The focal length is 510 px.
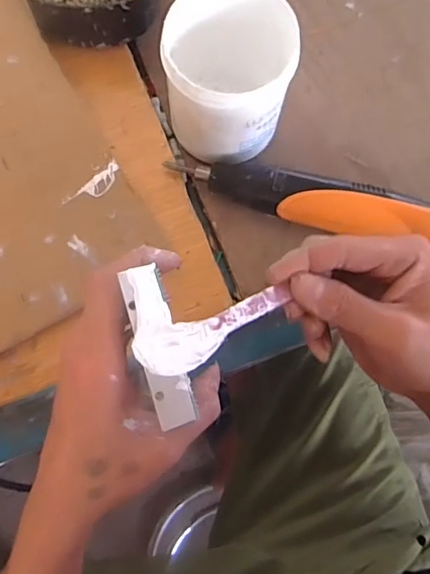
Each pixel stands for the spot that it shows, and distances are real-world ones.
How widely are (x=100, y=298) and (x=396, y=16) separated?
423mm

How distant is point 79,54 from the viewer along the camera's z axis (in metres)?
0.45

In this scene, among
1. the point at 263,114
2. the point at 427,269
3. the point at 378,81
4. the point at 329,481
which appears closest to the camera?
the point at 427,269

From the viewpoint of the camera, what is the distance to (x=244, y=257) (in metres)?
0.44

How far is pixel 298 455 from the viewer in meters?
0.56

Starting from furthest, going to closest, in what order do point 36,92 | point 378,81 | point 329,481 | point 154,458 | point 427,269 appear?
point 329,481, point 378,81, point 36,92, point 427,269, point 154,458

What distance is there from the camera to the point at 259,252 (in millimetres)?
436

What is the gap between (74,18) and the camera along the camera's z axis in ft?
1.40

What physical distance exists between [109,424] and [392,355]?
5.99 inches

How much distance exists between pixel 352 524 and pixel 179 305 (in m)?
0.32

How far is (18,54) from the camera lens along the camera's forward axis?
440mm

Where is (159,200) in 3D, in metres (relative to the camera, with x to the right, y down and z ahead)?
(-0.048, -0.073, 0.436)

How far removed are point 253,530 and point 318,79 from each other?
0.46 m

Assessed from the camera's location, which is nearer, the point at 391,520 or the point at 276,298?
the point at 276,298

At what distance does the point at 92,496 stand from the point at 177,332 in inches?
3.72

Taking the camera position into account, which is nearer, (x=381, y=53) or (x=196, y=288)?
(x=196, y=288)

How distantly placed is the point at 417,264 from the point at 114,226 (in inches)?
9.05

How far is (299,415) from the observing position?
0.59 m

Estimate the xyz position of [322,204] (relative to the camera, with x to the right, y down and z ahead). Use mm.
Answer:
(84, -64, 408)

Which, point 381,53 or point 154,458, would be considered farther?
point 381,53

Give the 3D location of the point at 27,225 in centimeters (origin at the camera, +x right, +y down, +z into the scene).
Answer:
(-15.1, -4.9, 40.9)

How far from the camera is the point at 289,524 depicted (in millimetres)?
544

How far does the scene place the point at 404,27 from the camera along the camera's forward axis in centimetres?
49.6
